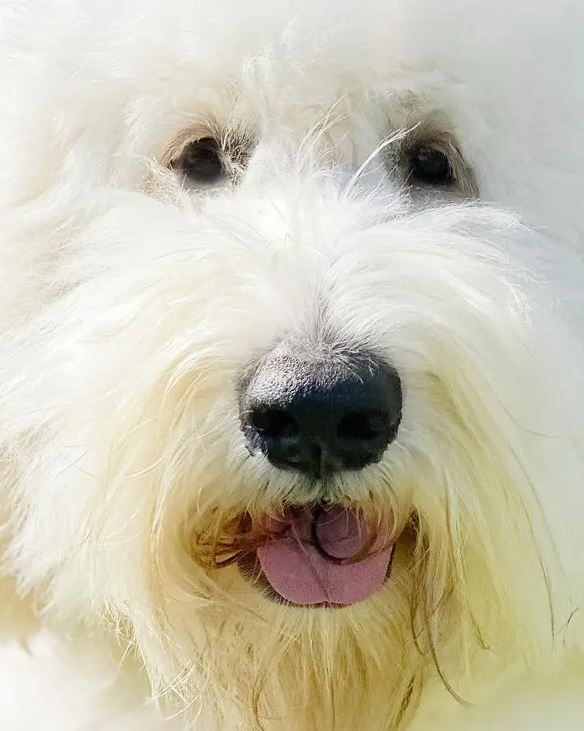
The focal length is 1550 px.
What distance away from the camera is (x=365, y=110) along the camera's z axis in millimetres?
1232

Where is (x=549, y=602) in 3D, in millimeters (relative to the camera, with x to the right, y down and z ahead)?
(197, 181, 1184)

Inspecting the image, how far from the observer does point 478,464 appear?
3.60 ft

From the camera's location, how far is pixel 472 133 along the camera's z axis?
1.24m

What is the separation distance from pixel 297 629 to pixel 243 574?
0.21 feet

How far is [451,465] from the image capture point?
3.58ft

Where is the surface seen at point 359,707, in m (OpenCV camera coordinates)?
(0.05, 0.27, 1.25)

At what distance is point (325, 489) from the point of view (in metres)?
1.09

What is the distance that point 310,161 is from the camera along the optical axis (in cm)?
123

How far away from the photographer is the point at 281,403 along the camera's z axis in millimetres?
1040

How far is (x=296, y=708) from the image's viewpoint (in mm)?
1243

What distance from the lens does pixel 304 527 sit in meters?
1.14

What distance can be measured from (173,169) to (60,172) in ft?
0.30

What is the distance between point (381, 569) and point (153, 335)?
0.25 meters

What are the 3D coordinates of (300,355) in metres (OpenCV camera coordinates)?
(0.01, -0.01, 1.04)

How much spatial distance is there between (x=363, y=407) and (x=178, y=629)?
26 cm

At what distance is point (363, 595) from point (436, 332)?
23cm

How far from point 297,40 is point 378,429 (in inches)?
12.6
